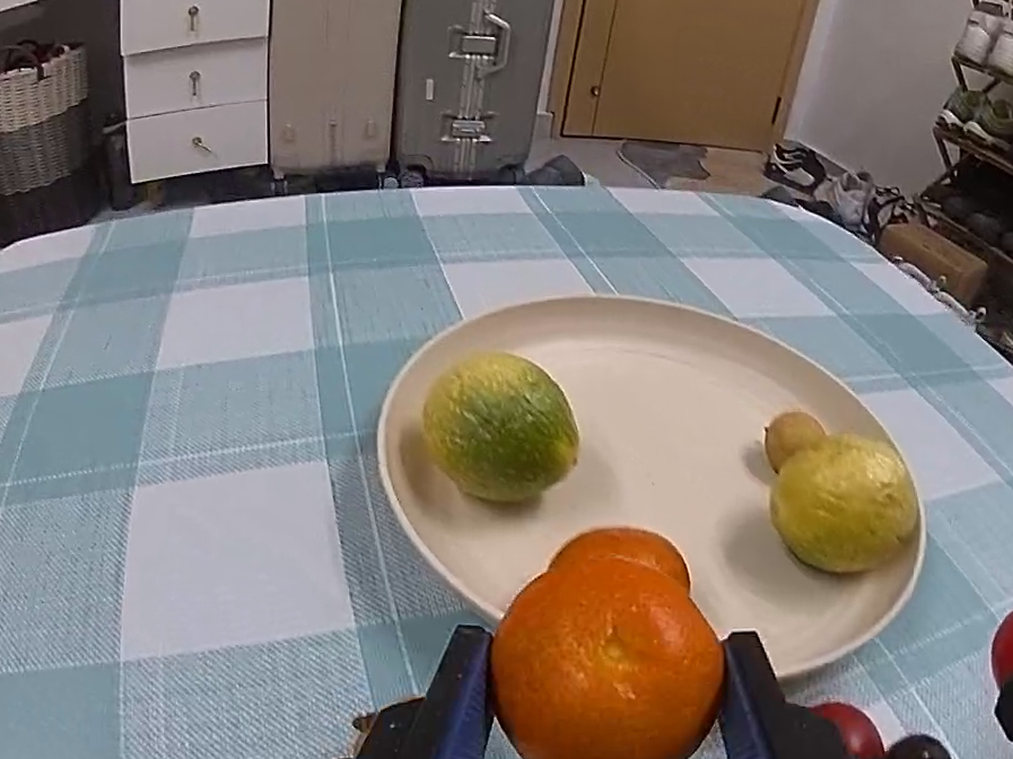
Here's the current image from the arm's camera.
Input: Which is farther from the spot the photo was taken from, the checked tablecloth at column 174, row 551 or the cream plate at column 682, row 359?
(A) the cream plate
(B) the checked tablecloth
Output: A
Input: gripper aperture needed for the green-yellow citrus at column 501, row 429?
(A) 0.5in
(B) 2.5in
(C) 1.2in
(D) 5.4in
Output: B
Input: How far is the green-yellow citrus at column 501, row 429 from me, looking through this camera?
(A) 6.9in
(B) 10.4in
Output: B
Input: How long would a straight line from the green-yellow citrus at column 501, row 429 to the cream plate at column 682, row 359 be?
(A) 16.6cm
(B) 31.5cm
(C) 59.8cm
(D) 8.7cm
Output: A
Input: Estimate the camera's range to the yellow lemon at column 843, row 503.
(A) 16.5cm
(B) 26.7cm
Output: B
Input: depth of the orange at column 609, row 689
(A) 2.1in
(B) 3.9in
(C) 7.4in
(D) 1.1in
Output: B
